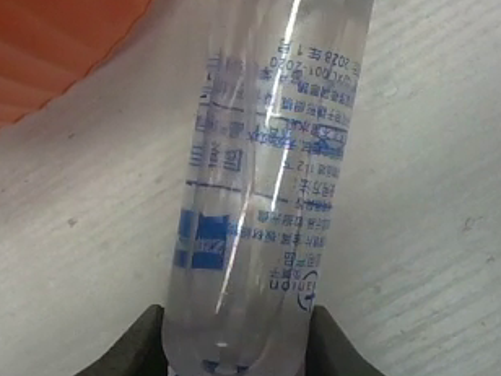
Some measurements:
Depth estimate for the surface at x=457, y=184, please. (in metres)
0.146m

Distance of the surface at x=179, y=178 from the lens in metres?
0.151m

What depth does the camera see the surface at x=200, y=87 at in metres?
0.151m

